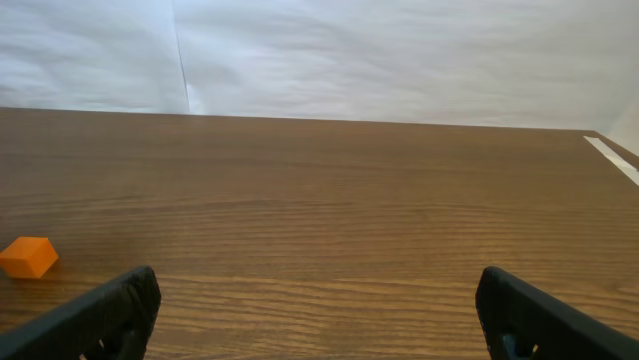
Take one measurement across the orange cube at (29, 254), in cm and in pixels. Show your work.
True size ≈ 3.8 cm
Opposite edges: (29, 236), (29, 278)
Size in the image = 278 - 236 = 42 px
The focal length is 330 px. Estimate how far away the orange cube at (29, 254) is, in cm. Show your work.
Depth = focal length × true size / size in the image = 330 × 3.8 / 42 = 29.9 cm
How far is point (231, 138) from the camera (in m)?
0.54
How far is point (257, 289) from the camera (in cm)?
29.5
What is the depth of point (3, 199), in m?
0.39
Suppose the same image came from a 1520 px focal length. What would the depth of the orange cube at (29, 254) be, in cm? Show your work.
Depth = focal length × true size / size in the image = 1520 × 3.8 / 42 = 137.5 cm
